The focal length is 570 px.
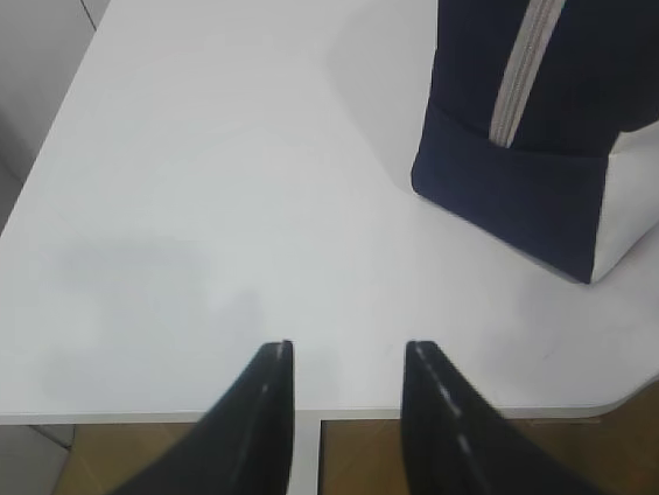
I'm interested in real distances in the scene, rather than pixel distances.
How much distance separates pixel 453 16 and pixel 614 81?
0.07m

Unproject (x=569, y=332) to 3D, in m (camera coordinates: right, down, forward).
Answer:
(0.129, 0.045, 0.309)

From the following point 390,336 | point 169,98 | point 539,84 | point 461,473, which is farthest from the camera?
point 169,98

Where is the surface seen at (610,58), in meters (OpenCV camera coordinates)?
(0.109, -0.073, 0.222)

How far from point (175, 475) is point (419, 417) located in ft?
0.14

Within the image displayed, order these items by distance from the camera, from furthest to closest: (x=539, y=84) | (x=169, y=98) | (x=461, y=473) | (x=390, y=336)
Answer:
(x=169, y=98) → (x=390, y=336) → (x=539, y=84) → (x=461, y=473)

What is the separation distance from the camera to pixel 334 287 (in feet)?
1.11

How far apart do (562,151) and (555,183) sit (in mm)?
20

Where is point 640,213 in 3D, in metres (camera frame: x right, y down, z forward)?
(0.157, -0.017, 0.290)

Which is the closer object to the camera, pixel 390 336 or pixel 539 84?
pixel 539 84

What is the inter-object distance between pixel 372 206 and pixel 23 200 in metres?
0.24

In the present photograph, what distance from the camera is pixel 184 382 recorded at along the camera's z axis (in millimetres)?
313

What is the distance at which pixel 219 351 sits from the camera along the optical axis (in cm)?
32.1

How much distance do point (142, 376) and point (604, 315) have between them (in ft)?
0.83

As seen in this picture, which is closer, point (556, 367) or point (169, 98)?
point (556, 367)

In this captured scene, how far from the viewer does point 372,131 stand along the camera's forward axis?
412 mm

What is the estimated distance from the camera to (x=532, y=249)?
32.0cm

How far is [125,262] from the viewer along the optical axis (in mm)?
364

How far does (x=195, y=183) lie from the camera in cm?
39.7

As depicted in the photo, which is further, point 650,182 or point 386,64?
point 386,64

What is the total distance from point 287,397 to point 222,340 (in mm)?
225

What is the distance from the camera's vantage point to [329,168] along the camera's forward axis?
394mm

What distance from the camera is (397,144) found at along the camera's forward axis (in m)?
0.40
